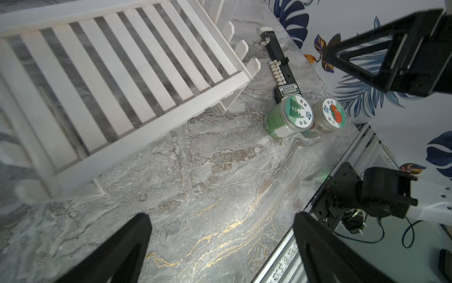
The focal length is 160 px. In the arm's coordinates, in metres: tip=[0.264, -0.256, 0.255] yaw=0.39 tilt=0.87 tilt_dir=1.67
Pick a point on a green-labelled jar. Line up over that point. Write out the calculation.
Green-labelled jar: pixel (289, 119)
Going straight down, the gripper lands at: (183, 203)
Error right in the image ~ 0.209 m
Error up in the image ~ 0.161 m
Image right, in the arm's axes = (cos(yaw), sin(yaw)) = (cos(0.39), sin(0.39)) = (0.925, 0.380)
Image up, in the arm's axes = (-sin(yaw), cos(yaw)) = (-0.380, 0.925)
Move = error right * image right + error up * image up = 0.209 * (0.925, 0.380) + 0.161 * (-0.380, 0.925) = (0.132, 0.228) m
Goal = tip + move = (0.264, -0.256) + (0.132, 0.228) = (0.396, -0.028) m
Length of the move = sqrt(0.132**2 + 0.228**2) = 0.263 m
Lined up to begin with (within 0.02 m)? 0.263 >= 0.02, so no
